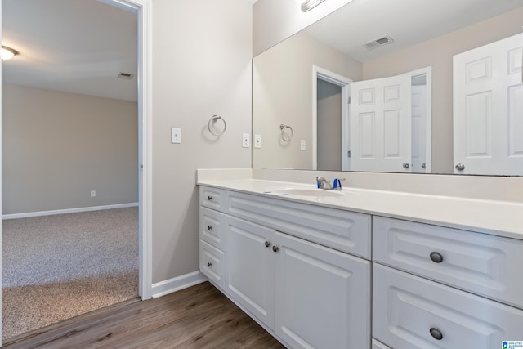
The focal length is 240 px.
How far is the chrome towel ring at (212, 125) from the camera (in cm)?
195.4
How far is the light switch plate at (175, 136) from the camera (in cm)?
176.6
